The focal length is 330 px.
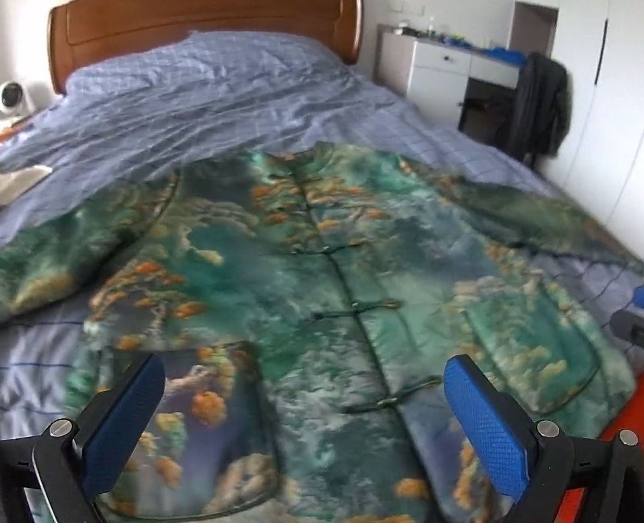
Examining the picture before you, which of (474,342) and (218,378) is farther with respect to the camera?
(474,342)

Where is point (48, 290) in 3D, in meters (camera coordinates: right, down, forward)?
(-0.281, 0.031, 0.262)

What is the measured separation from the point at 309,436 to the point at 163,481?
0.106m

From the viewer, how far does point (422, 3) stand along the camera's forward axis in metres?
1.671

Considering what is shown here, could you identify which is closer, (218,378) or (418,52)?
(218,378)

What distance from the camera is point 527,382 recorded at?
24.2 cm

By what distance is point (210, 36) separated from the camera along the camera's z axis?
129.3cm

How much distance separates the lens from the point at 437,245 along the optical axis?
394 millimetres

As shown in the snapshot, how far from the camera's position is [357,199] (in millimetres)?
466

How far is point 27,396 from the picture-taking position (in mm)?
199

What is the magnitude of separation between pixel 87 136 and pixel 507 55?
97.10 inches

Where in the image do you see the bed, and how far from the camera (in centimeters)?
(207,118), 78.1 centimeters

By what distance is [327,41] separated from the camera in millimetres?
1604

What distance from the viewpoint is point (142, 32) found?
1.263 metres

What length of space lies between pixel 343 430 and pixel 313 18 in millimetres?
1946

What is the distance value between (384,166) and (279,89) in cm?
75.3

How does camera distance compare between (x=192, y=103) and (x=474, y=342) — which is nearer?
(x=474, y=342)

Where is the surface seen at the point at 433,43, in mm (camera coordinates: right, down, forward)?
(646, -1219, 1525)
